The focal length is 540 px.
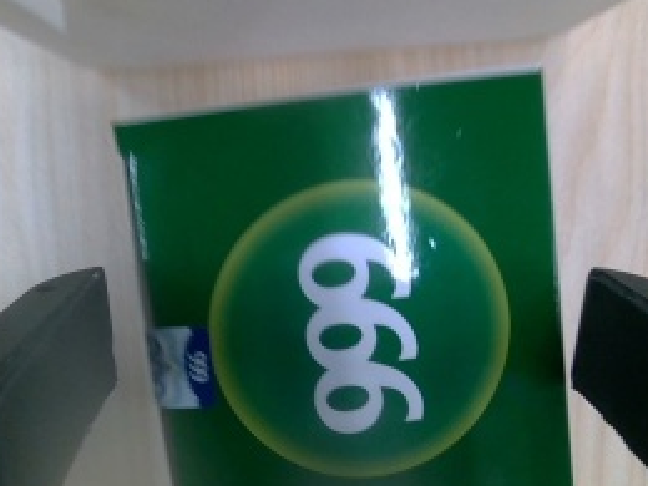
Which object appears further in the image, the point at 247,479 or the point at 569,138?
the point at 569,138

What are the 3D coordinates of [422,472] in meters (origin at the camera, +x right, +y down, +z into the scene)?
(0.018, 0.043, 0.100)

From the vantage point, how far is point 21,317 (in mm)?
75

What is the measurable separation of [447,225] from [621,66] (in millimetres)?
115

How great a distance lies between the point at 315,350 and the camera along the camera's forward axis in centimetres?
9.7

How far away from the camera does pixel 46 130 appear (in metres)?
0.16

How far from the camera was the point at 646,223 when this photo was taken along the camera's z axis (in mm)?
177

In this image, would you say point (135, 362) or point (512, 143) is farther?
point (135, 362)

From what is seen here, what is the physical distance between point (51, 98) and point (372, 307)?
0.418ft

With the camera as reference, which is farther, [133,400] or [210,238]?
[133,400]

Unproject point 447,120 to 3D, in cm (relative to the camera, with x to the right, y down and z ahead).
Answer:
(2.1, -2.1, 9.4)

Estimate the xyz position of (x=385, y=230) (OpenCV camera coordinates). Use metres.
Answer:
(0.010, -0.002, 0.095)

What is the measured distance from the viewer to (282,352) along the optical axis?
97mm

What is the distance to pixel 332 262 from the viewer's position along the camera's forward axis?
0.314 ft

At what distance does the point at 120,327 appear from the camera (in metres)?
0.17

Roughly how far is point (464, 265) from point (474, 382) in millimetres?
22

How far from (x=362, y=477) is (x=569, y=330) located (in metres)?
0.11

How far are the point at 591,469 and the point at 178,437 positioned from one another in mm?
150

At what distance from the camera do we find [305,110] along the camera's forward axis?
0.304ft

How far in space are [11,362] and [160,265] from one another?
3.4cm

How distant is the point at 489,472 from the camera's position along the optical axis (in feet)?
0.33
